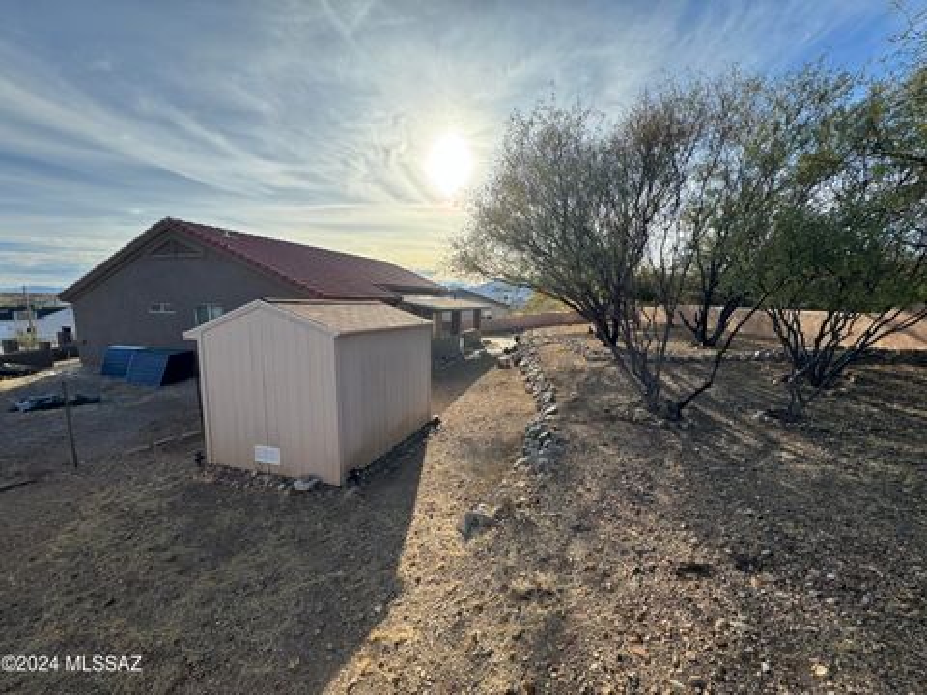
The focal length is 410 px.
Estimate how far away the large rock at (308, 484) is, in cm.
544.1
